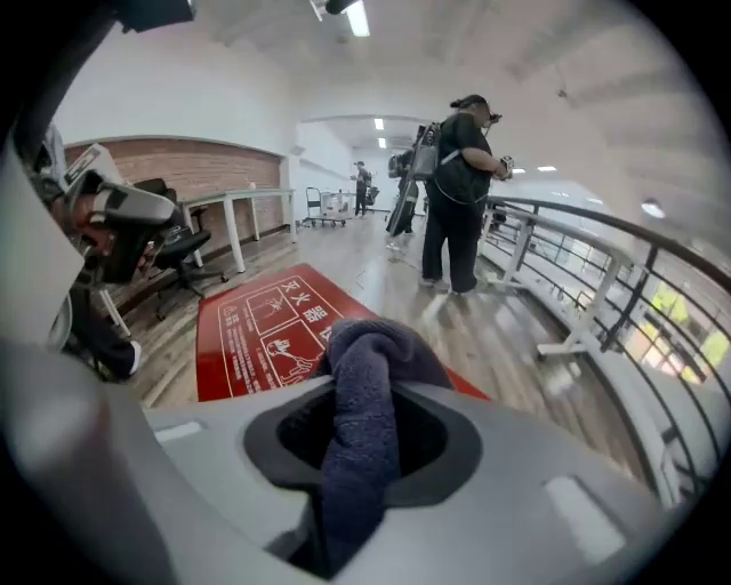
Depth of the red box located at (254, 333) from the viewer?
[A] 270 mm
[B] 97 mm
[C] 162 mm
C
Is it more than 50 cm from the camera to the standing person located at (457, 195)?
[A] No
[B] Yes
B
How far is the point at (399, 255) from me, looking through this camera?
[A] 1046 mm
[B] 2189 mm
B
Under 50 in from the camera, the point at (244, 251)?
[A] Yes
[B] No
B
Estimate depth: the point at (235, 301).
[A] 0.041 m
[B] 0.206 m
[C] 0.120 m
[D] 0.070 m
B
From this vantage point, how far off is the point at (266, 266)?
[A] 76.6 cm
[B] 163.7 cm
B
